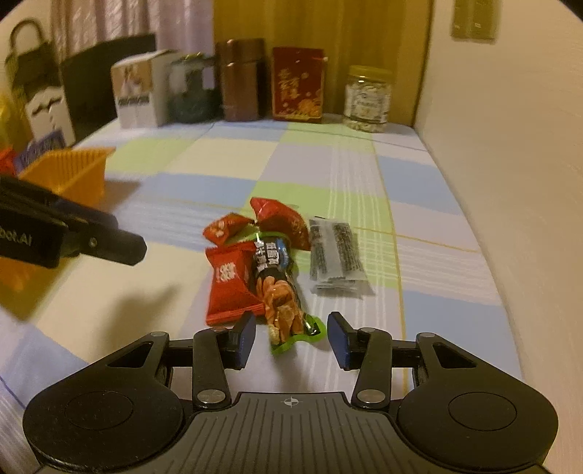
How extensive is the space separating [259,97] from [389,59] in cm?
31.7

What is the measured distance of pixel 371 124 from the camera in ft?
1.662

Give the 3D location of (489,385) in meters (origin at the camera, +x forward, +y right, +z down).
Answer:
(0.051, 0.052, 0.035)

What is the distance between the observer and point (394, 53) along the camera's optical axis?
1.527ft

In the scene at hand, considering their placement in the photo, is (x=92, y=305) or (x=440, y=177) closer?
(x=92, y=305)

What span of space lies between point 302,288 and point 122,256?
0.145 m

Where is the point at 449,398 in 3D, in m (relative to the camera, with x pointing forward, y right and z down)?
(0.050, 0.038, 0.035)

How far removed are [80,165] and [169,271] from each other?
0.302 metres

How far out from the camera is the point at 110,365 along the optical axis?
0.062 metres

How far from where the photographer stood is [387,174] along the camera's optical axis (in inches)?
15.20

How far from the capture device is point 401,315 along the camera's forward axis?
0.209 metres

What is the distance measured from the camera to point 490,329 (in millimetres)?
193

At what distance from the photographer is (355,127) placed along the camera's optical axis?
0.522 m

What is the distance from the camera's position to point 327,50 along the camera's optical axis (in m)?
0.493

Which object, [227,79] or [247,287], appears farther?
[227,79]

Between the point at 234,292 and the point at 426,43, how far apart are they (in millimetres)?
657

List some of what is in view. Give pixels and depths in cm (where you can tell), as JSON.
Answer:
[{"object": "cloth", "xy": [152, 277], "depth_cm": 23.3}, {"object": "long packet", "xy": [280, 292], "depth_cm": 19.2}, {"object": "clear sachet", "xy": [335, 255]}]

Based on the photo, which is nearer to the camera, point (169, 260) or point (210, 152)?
point (169, 260)
